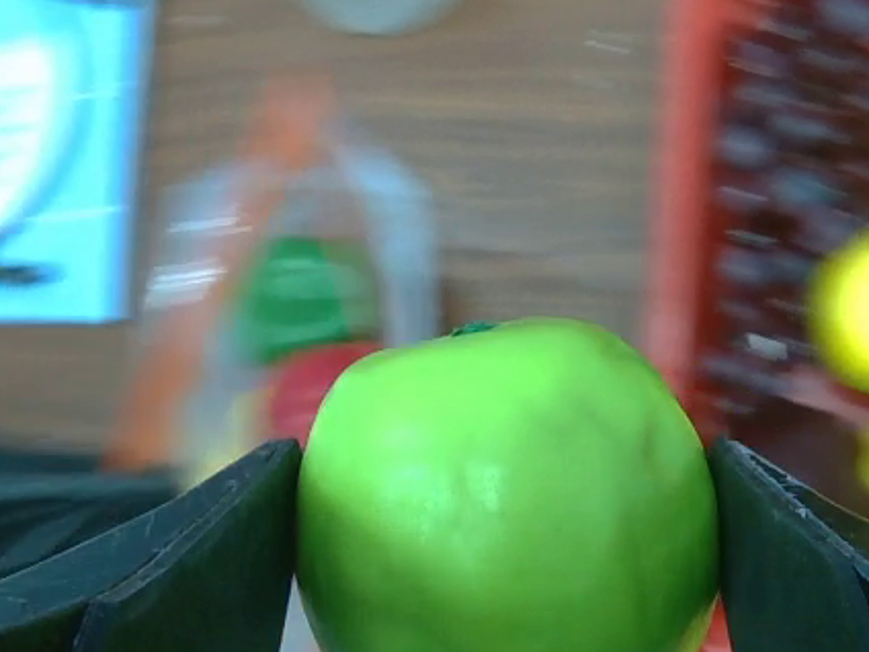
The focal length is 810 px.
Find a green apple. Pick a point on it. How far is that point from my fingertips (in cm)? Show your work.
Where the fingertips would meet: pixel (506, 458), depth ≈ 14.9 cm
Green apple: pixel (509, 501), depth ≈ 11.4 cm
Forward = object depth − fingertip depth = 11.4 − 14.9 = -3.5 cm
Right of the fingertips ≈ 0.1 cm
Down from the fingertips ≈ 0.2 cm
Distance = √(forward² + right² + down²) = √((-3.5)² + 0.1² + 0.2²) = 3.5 cm
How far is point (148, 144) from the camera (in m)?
0.517
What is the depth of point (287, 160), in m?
0.484
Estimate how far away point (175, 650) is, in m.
0.090
